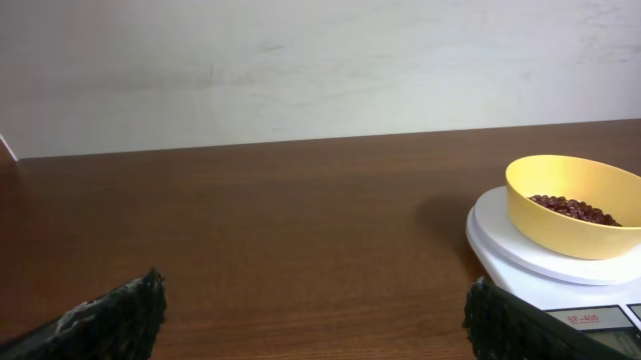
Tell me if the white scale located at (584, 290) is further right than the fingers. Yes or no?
Yes.
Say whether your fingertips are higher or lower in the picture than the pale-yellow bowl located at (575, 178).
Lower.
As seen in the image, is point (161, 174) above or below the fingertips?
Above.
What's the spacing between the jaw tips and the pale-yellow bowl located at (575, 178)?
35.4 cm.
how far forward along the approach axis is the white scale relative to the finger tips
12.7 cm.
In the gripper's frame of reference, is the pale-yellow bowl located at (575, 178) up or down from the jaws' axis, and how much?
7.2 cm down.
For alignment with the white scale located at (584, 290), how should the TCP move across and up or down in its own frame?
21.7 cm right / 12.5 cm down.
